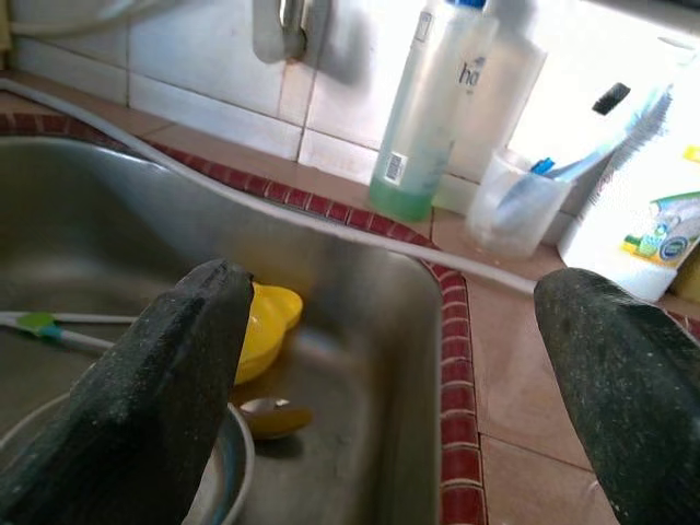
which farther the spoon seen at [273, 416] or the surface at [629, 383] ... the spoon seen at [273, 416]
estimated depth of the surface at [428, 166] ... 37.7 cm
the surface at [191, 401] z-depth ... 6.9 cm
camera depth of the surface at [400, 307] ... 37.2 cm
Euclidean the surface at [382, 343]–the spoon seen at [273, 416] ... 11.2 cm
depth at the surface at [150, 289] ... 43.6 cm
